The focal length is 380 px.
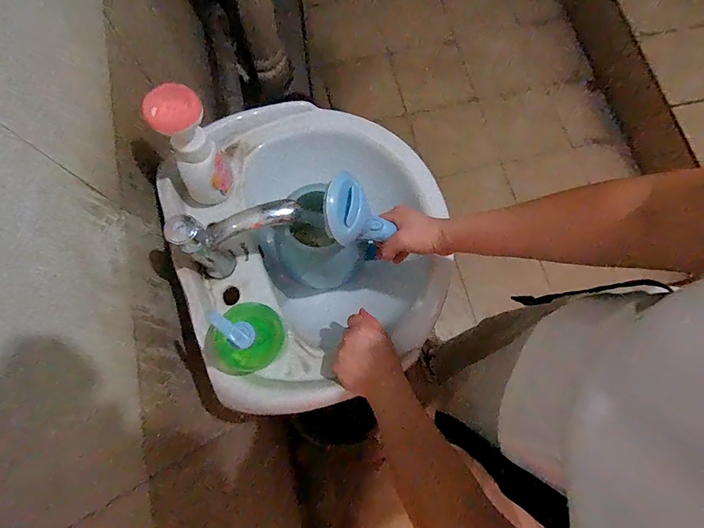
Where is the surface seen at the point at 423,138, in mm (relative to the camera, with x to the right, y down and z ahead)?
(317, -560, 1690)

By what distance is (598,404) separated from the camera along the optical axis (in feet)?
0.73

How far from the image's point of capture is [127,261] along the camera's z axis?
0.44m

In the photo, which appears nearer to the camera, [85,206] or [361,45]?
[85,206]

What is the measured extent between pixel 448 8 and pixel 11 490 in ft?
5.26

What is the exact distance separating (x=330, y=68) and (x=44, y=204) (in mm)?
1531

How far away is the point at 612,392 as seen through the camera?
0.22 meters

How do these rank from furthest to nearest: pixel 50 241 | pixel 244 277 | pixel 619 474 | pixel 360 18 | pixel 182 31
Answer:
pixel 360 18 → pixel 182 31 → pixel 244 277 → pixel 50 241 → pixel 619 474

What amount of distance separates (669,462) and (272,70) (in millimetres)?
1656

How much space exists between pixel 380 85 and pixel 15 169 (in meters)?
1.62

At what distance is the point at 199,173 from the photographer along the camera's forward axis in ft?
1.75

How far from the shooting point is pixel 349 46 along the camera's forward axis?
5.174 ft

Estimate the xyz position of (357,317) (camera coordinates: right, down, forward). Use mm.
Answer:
(8, 73, 523)

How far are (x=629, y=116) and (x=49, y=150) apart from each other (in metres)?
1.56

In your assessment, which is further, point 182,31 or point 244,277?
point 182,31

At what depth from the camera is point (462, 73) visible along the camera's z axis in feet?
5.09

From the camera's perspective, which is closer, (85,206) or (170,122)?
(85,206)

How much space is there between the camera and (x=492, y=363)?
486 mm

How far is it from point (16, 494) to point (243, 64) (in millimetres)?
1542

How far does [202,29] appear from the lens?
1266 mm

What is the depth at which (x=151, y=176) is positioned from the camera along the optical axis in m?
0.55

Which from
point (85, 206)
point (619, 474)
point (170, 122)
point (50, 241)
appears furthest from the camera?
point (170, 122)

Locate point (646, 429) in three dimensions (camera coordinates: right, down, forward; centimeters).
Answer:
(14.6, 8.2, 18.8)
